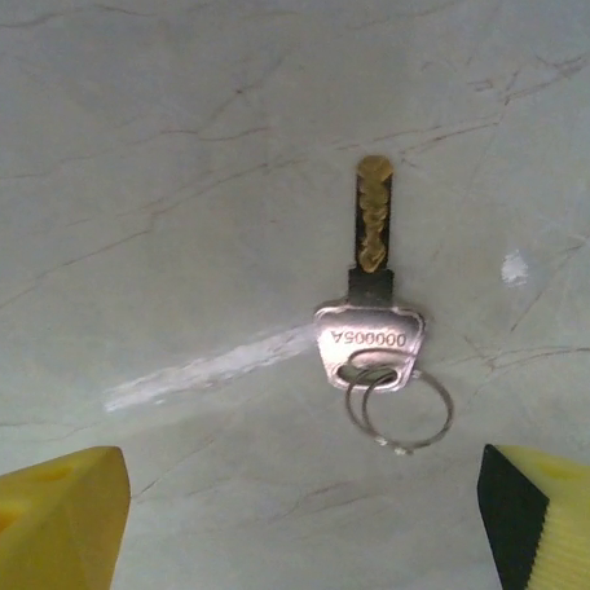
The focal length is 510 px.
> For pointing straight at the key near (369, 316), is the needed shift up or down in the camera frame?
up
> In this wrist-cam shot, is the key near (369, 316) on the left or the right side of the fingers?
right
> How far in front of the end effector tip, along its axis, is the key near (369, 316) in centimeters? Digits only.
2.9
